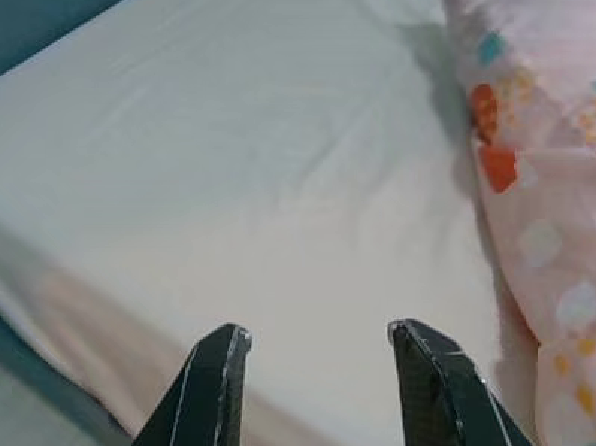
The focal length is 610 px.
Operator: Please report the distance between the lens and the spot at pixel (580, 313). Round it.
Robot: Approximately 38 cm.
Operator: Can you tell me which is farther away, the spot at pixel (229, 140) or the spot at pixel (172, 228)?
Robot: The spot at pixel (229, 140).
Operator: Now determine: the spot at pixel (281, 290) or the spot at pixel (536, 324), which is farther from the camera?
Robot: The spot at pixel (281, 290).
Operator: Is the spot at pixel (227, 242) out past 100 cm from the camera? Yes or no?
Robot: No.
